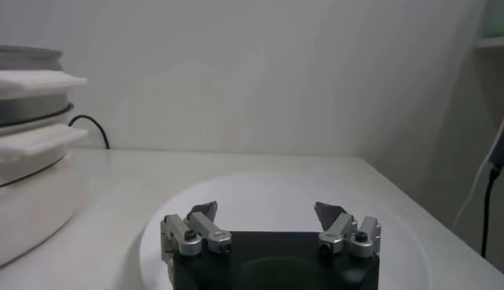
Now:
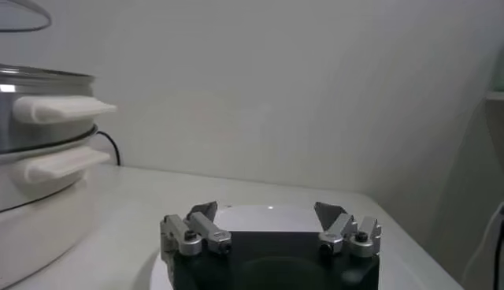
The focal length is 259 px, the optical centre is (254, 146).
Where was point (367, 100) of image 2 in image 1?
[354, 60]
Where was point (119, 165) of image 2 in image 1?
[107, 148]
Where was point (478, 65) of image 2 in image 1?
[466, 12]
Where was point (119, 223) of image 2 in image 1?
[110, 202]
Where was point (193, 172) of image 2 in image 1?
[184, 149]
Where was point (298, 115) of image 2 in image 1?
[284, 81]
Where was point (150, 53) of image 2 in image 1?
[125, 29]
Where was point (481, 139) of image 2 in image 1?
[471, 90]
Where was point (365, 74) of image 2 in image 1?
[350, 32]
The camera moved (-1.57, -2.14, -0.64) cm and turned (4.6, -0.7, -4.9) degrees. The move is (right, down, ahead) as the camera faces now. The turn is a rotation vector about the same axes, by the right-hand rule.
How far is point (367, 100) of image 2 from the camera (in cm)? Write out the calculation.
Same point in image 1: (354, 60)
Lens distortion: small
With the camera's turn undone = (354, 60) rotated by (-4.6, 0.7, 4.9) degrees = (361, 91)
Shift in y = 91 - 100 = -9 px, too small to triangulate
Depth ~ 60.1 cm
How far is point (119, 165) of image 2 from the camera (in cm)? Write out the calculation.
Same point in image 1: (107, 148)
Lens distortion: small
With the camera's turn undone = (107, 148) rotated by (-4.6, 0.7, 4.9) degrees = (110, 156)
Shift in x = 110 - 119 = -9 px, too small to triangulate
Depth ~ 65.5 cm
